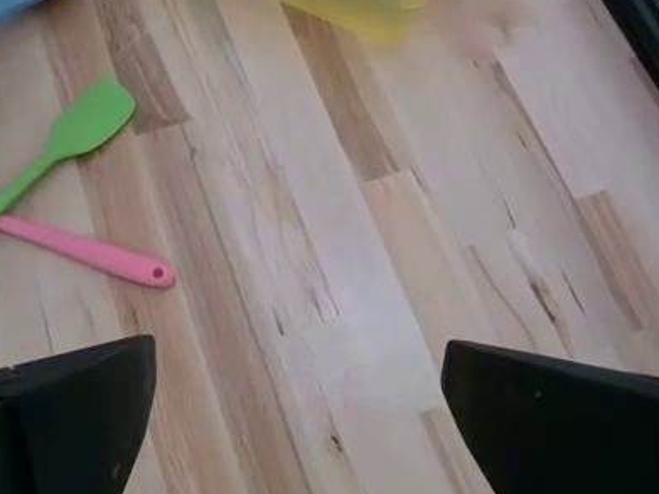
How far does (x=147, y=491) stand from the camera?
11.67 inches

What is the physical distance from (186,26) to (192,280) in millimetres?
194

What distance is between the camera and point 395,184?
37.7cm

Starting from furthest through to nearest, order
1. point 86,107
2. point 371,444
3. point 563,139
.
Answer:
point 563,139 → point 86,107 → point 371,444

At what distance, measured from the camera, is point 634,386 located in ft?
0.248

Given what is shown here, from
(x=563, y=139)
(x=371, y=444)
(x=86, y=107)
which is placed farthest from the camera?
(x=563, y=139)

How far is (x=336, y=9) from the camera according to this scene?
0.398 m

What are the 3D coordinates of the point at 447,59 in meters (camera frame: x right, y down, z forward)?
(0.082, -0.134, 0.413)

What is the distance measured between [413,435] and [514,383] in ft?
0.821

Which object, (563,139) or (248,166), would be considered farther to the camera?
(563,139)

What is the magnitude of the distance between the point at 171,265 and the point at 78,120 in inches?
4.85

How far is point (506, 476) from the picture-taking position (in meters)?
0.096

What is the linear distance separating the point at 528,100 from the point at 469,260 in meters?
0.129

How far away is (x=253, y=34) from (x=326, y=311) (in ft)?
0.689

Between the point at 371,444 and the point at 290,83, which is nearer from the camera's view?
the point at 371,444

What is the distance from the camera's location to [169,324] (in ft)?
1.075

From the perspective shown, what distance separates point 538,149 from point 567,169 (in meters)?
0.023

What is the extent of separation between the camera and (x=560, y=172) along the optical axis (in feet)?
1.294

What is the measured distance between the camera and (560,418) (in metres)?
0.085

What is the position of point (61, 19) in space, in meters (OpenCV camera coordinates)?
(-0.198, -0.169, 0.386)

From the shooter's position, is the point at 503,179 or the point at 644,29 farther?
the point at 644,29

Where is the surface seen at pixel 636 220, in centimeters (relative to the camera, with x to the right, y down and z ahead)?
(19.8, -1.7, 39.0)

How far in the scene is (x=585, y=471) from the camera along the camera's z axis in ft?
0.263
